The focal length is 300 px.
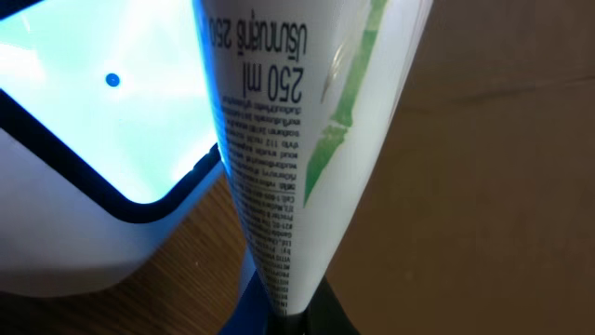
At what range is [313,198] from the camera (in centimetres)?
6.1

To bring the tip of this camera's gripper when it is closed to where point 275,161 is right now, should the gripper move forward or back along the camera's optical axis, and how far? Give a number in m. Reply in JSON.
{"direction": "back", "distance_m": 0.038}

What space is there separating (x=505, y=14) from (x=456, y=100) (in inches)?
2.04

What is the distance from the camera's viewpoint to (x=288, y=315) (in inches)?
2.64

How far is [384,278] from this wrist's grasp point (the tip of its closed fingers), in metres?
0.269

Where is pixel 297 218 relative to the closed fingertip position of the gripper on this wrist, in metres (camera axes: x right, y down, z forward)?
(0.001, -0.024, -0.033)

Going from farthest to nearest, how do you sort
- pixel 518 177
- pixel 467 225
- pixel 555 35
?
pixel 467 225
pixel 518 177
pixel 555 35

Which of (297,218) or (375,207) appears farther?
(375,207)

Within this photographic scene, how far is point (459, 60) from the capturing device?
17.5 centimetres

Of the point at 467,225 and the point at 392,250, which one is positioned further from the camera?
the point at 392,250

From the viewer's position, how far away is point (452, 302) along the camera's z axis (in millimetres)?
317

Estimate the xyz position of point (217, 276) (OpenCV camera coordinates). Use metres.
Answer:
(-0.055, 0.078, 0.212)

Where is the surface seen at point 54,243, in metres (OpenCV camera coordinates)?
(-0.075, 0.024, 0.093)

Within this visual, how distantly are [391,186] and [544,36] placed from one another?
13.6 cm

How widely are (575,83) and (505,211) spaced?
10.7 cm

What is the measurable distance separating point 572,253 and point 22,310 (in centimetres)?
34.4

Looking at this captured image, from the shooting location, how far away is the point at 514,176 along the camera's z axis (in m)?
0.212

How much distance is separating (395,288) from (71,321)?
0.300 metres

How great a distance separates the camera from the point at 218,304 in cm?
21.1

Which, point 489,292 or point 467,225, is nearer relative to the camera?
point 467,225

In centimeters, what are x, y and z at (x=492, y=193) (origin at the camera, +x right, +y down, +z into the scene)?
(15.0, 2.1, 22.7)

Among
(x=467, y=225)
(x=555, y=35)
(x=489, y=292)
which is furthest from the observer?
(x=489, y=292)

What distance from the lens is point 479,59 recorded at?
0.172 metres

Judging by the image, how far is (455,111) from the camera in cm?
19.5

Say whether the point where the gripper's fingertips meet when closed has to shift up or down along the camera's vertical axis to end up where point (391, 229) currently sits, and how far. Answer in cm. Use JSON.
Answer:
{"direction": "down", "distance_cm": 2.4}

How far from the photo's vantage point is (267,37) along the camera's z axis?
0.048m

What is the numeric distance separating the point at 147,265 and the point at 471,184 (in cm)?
22.7
